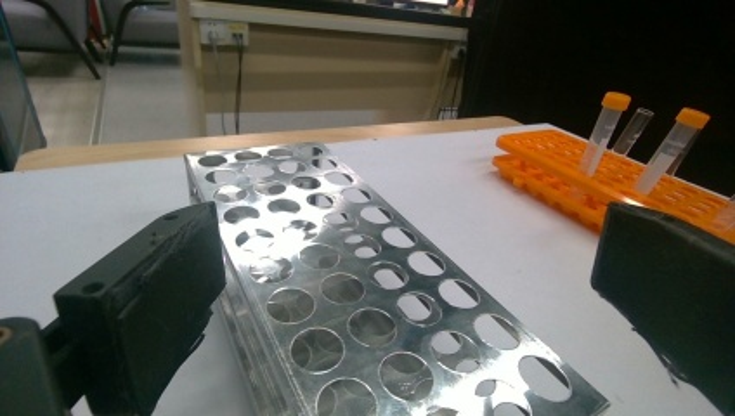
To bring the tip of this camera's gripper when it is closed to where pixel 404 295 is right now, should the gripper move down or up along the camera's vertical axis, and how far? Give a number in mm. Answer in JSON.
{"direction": "down", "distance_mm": 37}

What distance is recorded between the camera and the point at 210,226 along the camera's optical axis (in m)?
0.084

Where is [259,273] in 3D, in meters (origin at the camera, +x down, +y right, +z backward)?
(0.029, -0.048, -0.166)

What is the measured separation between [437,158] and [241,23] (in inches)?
48.89

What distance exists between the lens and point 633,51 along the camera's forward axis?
3.642ft

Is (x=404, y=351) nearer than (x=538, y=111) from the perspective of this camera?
Yes

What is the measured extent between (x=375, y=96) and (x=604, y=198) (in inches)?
63.60

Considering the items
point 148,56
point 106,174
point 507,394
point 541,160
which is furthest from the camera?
point 148,56

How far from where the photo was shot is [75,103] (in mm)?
2353

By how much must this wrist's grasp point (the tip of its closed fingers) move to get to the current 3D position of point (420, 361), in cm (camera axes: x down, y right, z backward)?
(5.4, 1.0, -2.7)

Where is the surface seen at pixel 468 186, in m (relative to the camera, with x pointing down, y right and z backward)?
(-0.026, 0.119, -0.441)

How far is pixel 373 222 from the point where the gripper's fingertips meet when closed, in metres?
0.103

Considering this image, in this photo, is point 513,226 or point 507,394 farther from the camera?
point 513,226

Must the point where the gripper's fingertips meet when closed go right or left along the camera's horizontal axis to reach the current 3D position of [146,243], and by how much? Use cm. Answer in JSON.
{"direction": "left", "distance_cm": 5.1}

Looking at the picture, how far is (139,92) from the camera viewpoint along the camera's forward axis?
8.849ft

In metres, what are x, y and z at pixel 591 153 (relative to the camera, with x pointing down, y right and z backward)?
(-0.055, 0.224, -0.373)

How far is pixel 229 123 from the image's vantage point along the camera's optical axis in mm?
1605

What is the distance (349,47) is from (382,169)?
4.570 ft

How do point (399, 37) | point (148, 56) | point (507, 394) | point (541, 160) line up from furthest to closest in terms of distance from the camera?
point (148, 56) → point (399, 37) → point (541, 160) → point (507, 394)

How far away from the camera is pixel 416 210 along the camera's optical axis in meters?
0.378

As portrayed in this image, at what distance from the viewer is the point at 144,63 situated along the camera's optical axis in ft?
11.212

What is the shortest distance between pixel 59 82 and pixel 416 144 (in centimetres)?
321.4

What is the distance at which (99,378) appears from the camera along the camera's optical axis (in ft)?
0.189

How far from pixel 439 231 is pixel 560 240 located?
124 millimetres

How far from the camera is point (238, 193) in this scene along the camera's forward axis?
22.1 cm

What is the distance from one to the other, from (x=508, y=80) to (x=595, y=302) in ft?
4.628

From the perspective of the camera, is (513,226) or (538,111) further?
(538,111)
